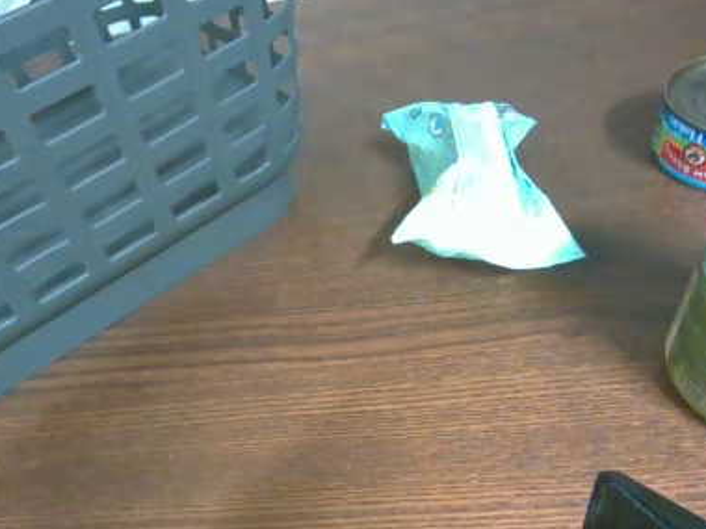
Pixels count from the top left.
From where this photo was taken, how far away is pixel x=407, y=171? Looks like 14.2in.
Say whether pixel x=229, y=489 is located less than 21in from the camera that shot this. yes
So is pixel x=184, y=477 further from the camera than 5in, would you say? yes
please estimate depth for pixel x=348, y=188 Depth: 14.0in.
